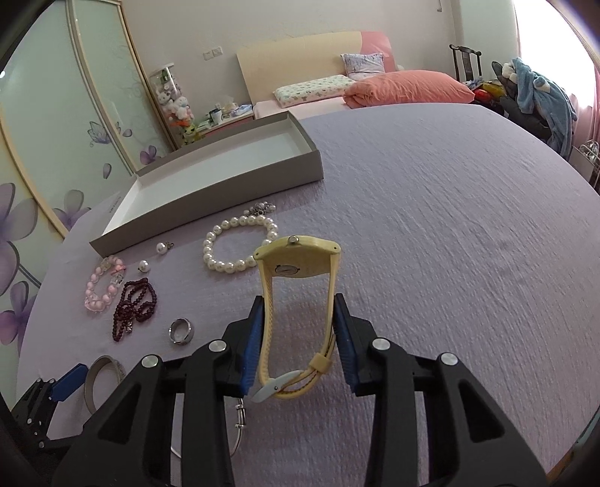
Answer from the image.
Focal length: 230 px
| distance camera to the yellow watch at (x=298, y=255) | 4.8 inches |
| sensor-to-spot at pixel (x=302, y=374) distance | 3.8 inches |
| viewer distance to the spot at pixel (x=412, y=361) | 2.5 inches |
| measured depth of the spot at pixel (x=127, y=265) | 8.7 inches |
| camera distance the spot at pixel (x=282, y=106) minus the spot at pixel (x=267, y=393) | 57.1 inches |
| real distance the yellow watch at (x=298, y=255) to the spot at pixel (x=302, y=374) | 2.4 inches |
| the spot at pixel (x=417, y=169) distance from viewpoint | 8.8 inches |
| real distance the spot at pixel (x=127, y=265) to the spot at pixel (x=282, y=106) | 66.9 inches |
